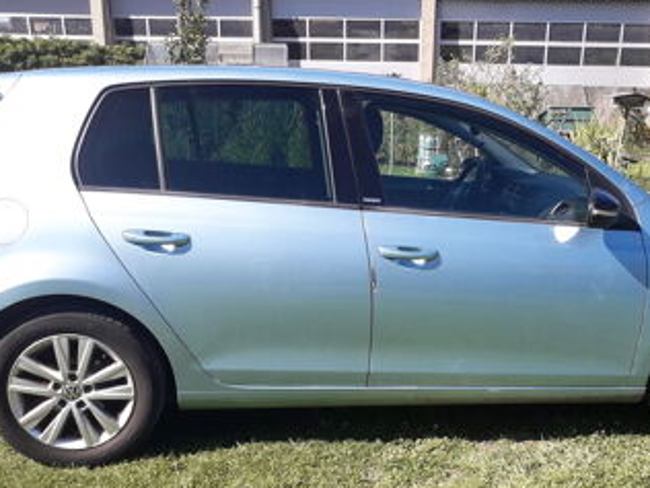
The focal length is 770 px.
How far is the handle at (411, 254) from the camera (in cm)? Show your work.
Edge pixels: (378, 252), (438, 255)
Physical size ~ 21.6 cm
Size in the image = sqrt((438 - 378)**2 + (255 - 252)**2) = 60 px
Distance from the camera = focal length * physical size / size in the image = 770 * 21.6 / 60 = 277.2 cm
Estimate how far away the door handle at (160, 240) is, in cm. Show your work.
Edge pixels: (123, 238), (191, 240)
Physical size ~ 23.7 cm
Size in the image = sqrt((191 - 123)**2 + (240 - 238)**2) = 68 px
Distance from the camera = focal length * physical size / size in the image = 770 * 23.7 / 68 = 268.4 cm
